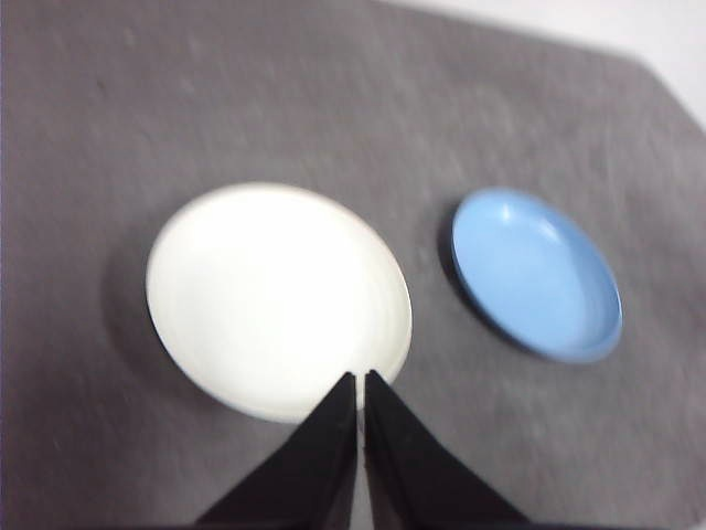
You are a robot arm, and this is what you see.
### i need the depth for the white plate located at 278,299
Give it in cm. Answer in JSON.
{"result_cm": 39.5}

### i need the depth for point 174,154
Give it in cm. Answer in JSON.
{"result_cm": 43.3}

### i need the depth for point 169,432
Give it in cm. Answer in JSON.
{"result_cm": 31.4}

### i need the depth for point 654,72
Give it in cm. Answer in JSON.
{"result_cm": 102.2}

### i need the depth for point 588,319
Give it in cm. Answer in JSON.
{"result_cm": 51.8}

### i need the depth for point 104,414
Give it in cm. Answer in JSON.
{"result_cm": 30.5}

